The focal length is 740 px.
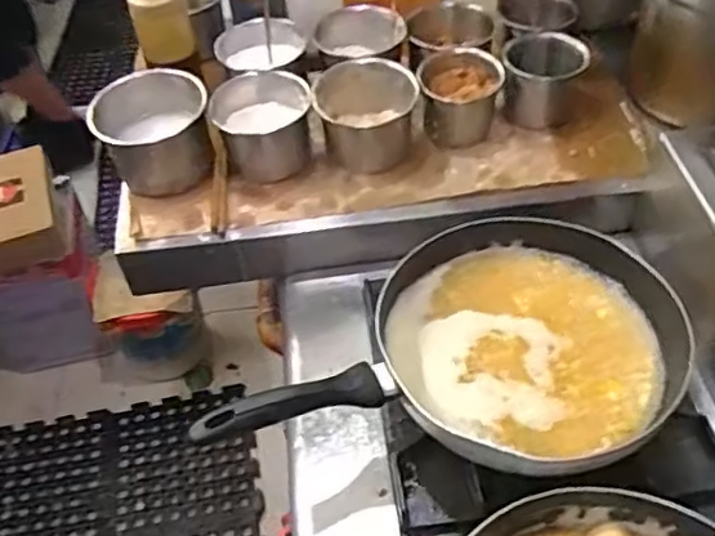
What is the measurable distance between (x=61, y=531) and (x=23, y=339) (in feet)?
1.388

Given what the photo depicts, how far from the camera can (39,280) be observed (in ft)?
4.924

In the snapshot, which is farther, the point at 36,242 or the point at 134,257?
the point at 36,242

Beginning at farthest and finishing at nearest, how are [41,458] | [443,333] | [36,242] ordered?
1. [41,458]
2. [36,242]
3. [443,333]

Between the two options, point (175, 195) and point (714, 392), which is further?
point (175, 195)

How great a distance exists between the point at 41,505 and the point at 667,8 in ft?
4.577

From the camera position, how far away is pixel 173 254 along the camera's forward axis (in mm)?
862

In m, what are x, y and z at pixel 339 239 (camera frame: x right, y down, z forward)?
(-0.021, -0.034, 0.876)

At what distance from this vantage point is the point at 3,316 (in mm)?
1553

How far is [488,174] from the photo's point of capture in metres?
0.891

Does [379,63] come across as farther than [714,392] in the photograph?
Yes

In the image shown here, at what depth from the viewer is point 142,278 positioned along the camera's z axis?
88.7cm

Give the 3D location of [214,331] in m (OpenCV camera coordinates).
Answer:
(-0.332, 0.148, 1.709)

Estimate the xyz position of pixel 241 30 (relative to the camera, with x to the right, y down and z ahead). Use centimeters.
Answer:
(-15.4, -31.5, 97.9)

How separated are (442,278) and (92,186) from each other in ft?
4.719

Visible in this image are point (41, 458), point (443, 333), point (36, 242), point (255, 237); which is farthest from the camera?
point (41, 458)

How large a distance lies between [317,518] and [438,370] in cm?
18.4

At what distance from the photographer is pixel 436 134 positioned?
0.944 m

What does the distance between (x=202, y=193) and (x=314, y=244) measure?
0.506ft

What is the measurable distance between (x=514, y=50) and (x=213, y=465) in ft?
3.314

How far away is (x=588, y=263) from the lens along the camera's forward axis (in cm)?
78.6

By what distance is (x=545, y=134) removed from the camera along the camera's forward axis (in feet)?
3.012

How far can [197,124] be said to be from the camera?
84.8cm
